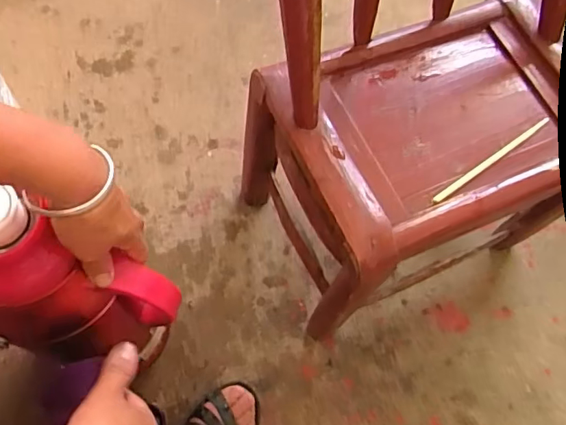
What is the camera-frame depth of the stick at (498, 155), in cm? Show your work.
Edge pixels: (432, 203), (549, 118)
Real size across the line of sight ≈ 15.6 cm
Size in the image = √((549 - 432)² + (203 - 118)²) = 145 px
Focal length ≈ 510 px
Distance from the camera = focal length × real size / size in the image = 510 × 15.6 / 145 = 54.9 cm
